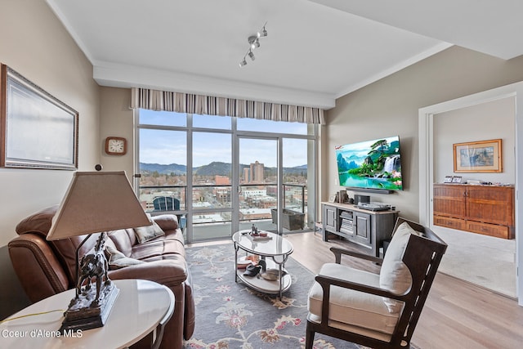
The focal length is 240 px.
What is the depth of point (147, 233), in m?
2.895
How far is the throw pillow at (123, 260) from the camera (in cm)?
170.4
